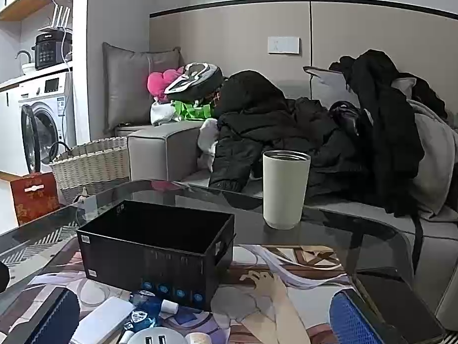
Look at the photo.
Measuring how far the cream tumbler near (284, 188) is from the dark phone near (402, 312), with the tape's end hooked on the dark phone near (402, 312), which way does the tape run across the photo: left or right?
left
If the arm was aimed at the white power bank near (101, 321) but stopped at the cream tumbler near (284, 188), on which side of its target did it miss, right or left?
right
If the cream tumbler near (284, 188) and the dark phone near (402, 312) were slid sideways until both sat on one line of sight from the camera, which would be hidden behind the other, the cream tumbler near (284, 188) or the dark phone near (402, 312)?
the cream tumbler
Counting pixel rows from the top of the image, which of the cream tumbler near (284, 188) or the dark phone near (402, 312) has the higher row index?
the dark phone
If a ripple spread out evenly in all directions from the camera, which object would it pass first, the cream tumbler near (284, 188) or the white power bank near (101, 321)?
the white power bank
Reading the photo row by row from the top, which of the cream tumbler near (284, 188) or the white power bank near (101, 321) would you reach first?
the cream tumbler
